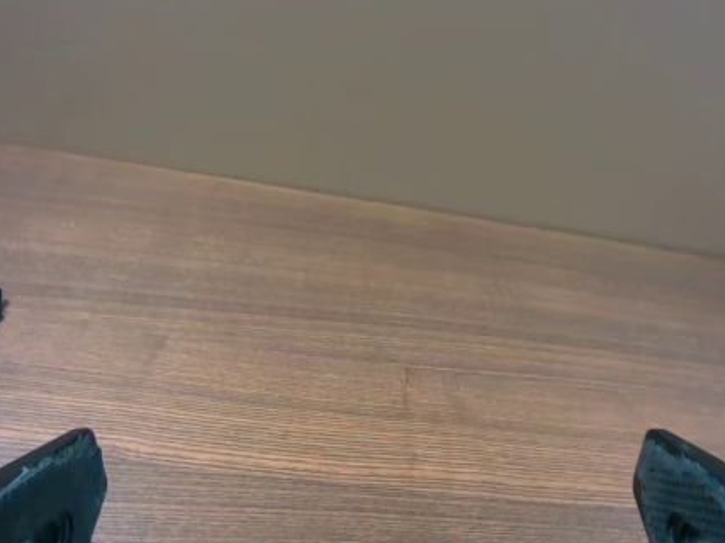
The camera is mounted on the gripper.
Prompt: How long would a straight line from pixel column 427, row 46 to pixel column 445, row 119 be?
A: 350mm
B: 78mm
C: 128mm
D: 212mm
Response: B

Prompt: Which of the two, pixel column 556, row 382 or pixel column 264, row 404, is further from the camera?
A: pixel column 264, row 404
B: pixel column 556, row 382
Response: B

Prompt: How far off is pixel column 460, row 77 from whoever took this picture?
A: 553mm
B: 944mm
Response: A

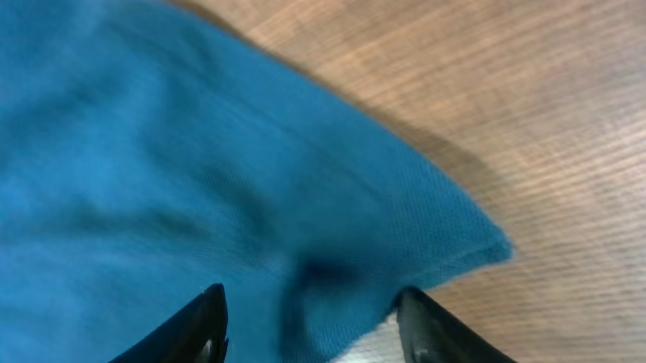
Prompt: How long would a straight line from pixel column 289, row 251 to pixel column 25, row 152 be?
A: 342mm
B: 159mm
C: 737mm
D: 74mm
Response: B

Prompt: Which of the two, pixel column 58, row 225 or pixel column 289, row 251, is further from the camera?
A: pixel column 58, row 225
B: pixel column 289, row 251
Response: A

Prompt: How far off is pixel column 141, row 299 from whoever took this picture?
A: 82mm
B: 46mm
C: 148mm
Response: C

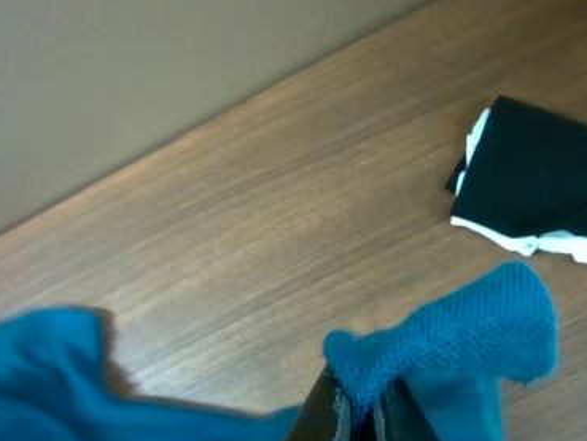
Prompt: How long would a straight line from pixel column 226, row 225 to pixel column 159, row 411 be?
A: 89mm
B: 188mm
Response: B

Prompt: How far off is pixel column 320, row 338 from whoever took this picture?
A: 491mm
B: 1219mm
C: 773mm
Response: A

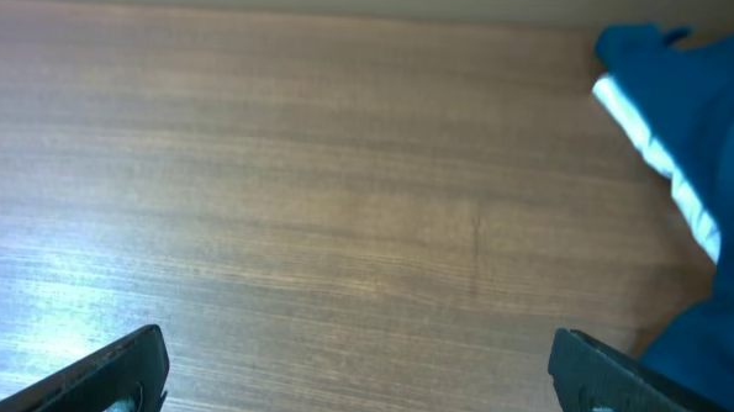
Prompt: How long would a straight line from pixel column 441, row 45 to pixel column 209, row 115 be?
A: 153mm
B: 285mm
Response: B

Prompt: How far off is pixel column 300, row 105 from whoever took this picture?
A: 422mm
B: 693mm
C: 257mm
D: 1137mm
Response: A

